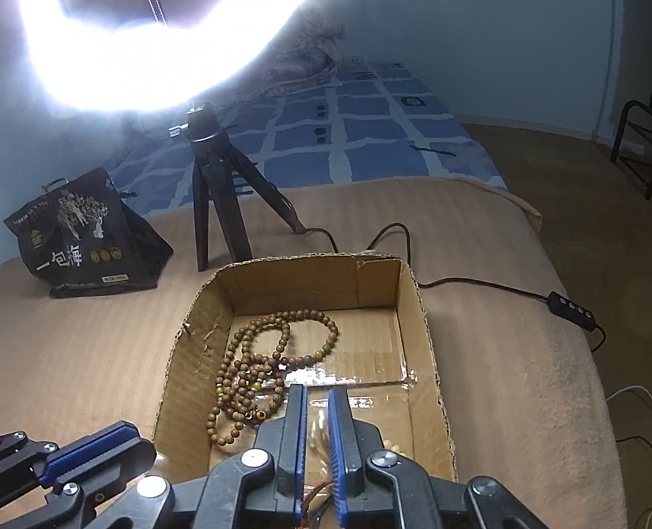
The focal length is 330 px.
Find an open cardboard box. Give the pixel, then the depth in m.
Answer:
[308, 278], 0.281 m

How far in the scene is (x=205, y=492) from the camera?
0.194 ft

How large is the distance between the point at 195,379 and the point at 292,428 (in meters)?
0.17

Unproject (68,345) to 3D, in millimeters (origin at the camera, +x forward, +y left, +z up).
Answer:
(317, 328, -92)

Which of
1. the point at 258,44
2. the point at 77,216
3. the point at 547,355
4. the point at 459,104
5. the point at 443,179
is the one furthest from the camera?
the point at 459,104

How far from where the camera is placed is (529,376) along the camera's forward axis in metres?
0.23

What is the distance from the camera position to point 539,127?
136.2 cm

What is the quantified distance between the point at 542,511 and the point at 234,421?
0.25m

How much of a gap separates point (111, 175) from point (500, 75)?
1620 mm

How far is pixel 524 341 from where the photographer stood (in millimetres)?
257

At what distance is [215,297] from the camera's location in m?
0.28

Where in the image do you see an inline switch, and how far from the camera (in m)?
(572, 307), 0.270 m

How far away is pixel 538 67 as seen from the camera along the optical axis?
1144 millimetres

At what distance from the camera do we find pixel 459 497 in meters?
0.06

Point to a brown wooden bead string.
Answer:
[264, 358]

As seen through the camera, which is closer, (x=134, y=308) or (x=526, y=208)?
(x=134, y=308)

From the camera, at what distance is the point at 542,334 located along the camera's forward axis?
0.26 metres

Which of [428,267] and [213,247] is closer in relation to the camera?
[428,267]

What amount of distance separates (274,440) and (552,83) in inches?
73.82

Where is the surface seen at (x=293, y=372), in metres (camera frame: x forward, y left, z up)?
(0.256, 0.026, -0.087)
